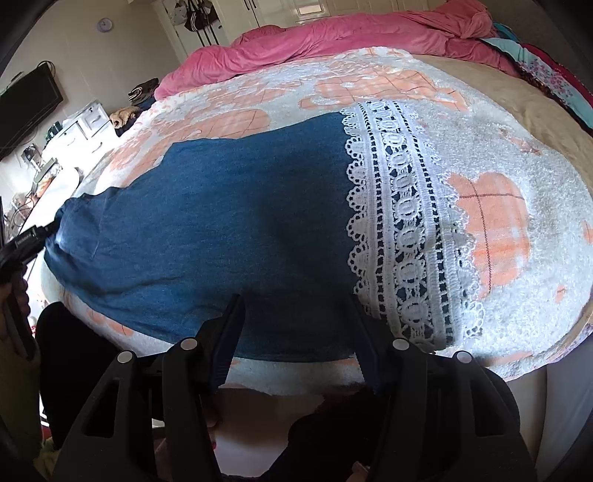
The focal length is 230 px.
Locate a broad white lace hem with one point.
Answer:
[404,221]

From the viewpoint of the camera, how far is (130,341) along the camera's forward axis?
166 mm

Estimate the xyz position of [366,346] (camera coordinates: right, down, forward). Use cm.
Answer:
(2.8, 3.9, 7.8)

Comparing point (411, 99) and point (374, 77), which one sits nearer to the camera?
point (411, 99)

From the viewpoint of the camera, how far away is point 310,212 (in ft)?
0.46

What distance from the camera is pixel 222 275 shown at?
0.448ft

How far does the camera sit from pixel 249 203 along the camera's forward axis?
6.20 inches

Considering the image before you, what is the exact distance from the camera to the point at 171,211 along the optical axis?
0.18 m

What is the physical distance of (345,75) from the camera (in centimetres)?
34.5

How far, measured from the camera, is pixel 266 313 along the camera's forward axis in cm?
12.1

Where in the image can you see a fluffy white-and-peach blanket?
(519, 166)

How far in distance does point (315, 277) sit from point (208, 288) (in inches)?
2.70

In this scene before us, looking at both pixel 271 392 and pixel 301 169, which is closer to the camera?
pixel 271 392

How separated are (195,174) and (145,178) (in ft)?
0.32

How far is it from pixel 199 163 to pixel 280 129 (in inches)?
3.30

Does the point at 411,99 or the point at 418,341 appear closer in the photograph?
the point at 418,341

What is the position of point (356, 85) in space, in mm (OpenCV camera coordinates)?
(101, -259, 296)

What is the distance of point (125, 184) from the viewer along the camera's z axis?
0.31m

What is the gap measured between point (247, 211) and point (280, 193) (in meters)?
0.03
